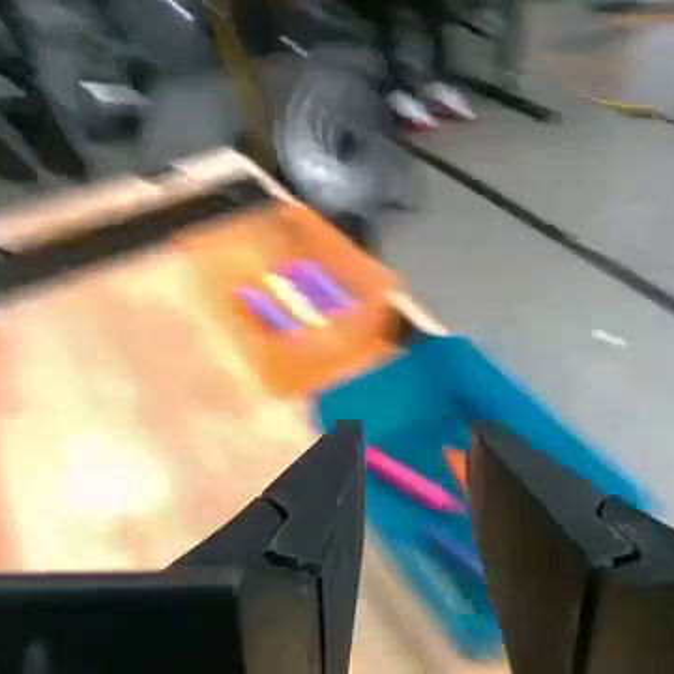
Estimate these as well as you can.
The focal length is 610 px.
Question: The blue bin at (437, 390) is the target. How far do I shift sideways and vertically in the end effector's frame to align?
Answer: right: 45 millimeters, down: 142 millimeters

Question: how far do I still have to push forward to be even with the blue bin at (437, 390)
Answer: 319 millimeters

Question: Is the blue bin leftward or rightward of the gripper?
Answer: right

